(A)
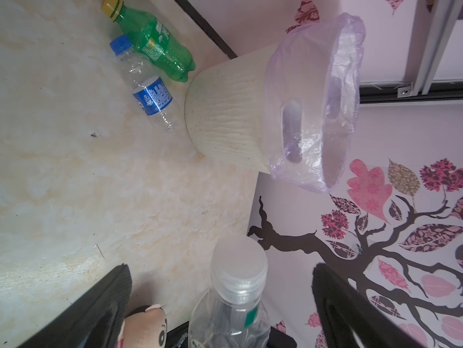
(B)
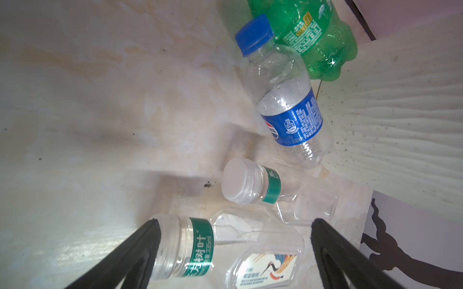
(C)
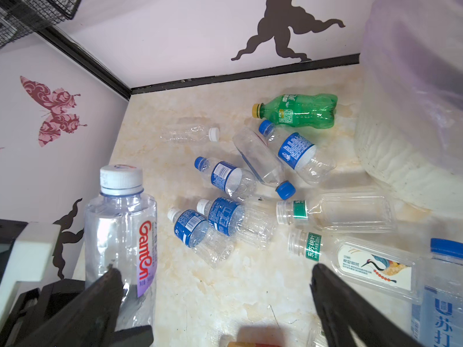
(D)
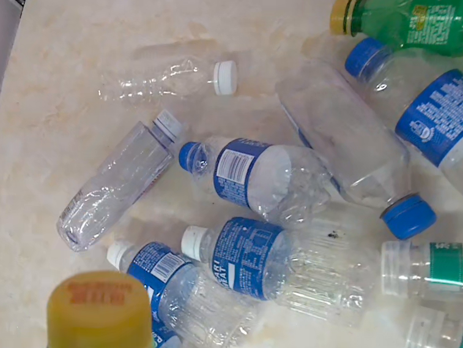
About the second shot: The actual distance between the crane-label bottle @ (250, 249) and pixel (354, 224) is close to 18.0 inches.
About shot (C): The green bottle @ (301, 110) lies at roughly 14.8 inches from the camera.
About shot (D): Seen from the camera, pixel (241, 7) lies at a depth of 20.0 inches.
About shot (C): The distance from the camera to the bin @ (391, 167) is 10.6 inches.
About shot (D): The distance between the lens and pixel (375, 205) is 14.8 inches.
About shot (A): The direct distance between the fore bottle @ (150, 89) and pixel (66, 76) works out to 4.5 inches.
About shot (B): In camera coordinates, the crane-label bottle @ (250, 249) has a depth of 5.7 inches.
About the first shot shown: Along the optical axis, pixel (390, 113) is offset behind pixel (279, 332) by 16.1 inches.
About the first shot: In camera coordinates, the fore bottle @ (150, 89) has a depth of 12.1 inches.
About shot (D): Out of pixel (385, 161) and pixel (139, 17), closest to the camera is pixel (385, 161).
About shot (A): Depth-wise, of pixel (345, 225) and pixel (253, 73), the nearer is pixel (253, 73).
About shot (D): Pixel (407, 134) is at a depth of 14.5 inches.
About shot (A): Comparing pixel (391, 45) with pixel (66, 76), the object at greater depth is pixel (391, 45).
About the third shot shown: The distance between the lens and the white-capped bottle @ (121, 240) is 5.8 inches.
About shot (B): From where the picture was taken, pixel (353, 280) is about 2.6 inches away.
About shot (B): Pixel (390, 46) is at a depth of 7.9 inches.
